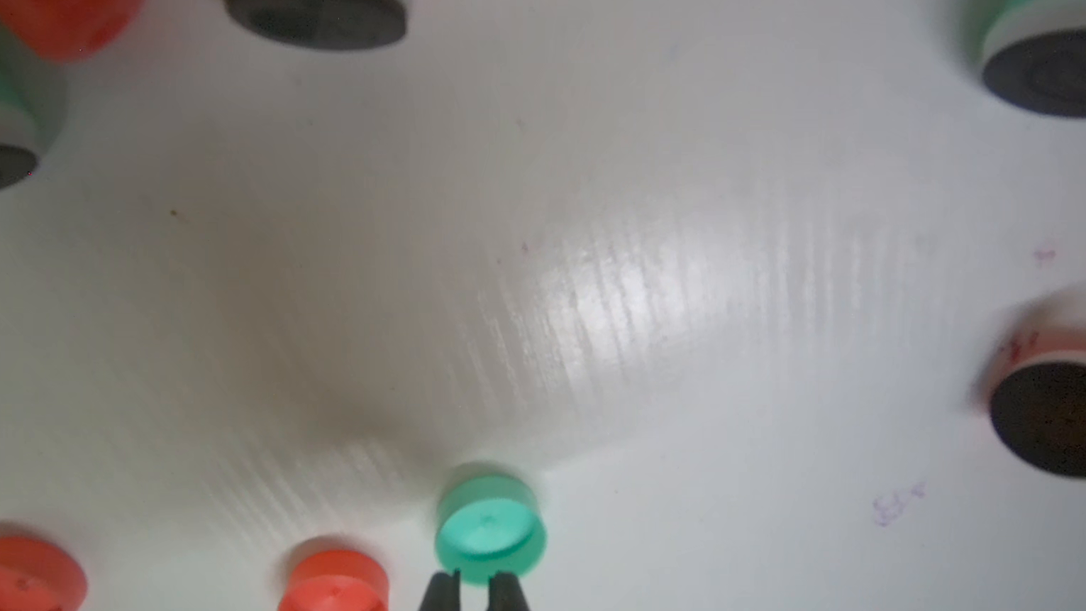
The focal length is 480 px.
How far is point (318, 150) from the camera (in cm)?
8.2
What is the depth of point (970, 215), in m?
0.096
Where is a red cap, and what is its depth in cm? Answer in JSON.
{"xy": [333, 602], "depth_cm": 12.1}
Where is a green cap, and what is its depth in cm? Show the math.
Location: (489, 531)
Opposite edges: (435, 541), (539, 516)
Size in pixels = √((539 - 435)² + (541 - 516)²) = 107 px
Actual size ≈ 2.5 cm
Depth = focal length · actual size / size in pixels = 480 · 2.5 / 107 = 11.2 cm
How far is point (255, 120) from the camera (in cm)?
7.9
